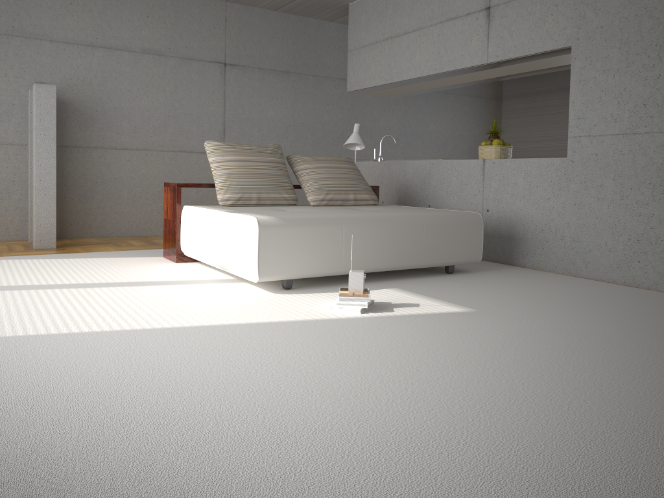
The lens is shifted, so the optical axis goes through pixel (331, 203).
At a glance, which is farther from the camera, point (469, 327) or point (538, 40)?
point (538, 40)

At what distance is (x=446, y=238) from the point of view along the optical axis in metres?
4.70

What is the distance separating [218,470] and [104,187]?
240 inches

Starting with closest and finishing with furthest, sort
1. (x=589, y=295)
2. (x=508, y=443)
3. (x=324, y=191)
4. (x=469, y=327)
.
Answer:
(x=508, y=443) < (x=469, y=327) < (x=589, y=295) < (x=324, y=191)

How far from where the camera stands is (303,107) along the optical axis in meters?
8.47

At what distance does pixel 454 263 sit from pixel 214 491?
3.60 m

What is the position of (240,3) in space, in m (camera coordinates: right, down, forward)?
(-1.25, -2.73, 7.83)

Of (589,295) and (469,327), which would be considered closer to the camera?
(469,327)

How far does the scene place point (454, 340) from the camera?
284 cm

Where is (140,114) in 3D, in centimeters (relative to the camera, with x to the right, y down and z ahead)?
(-242, -112, 722)

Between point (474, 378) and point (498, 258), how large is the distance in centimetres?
345

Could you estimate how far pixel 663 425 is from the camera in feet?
6.20

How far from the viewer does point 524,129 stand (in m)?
10.3

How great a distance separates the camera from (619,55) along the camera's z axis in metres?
4.54

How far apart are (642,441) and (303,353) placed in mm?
1356

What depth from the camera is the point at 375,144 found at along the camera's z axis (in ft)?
30.2

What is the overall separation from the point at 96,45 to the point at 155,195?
76.7 inches

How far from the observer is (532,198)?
5243 mm

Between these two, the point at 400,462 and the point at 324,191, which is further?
the point at 324,191

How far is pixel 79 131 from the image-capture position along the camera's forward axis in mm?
6855

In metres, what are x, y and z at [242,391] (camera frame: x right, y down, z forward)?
(-0.33, 0.69, 2.10)

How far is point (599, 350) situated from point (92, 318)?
2.61 metres

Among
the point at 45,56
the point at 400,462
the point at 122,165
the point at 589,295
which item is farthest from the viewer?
the point at 122,165
